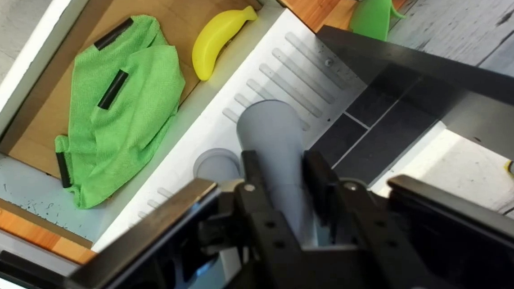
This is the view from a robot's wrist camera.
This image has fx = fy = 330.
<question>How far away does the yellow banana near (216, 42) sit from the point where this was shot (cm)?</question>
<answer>Roughly 37.1 cm from the viewpoint.</answer>
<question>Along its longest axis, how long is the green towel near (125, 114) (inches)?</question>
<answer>close to 8.9 in</answer>
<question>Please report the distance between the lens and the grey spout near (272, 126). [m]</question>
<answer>0.172 m.</answer>
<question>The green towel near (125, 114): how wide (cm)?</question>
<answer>Somewhere near 11.4 cm.</answer>
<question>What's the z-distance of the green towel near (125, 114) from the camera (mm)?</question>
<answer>Looks like 371 mm.</answer>
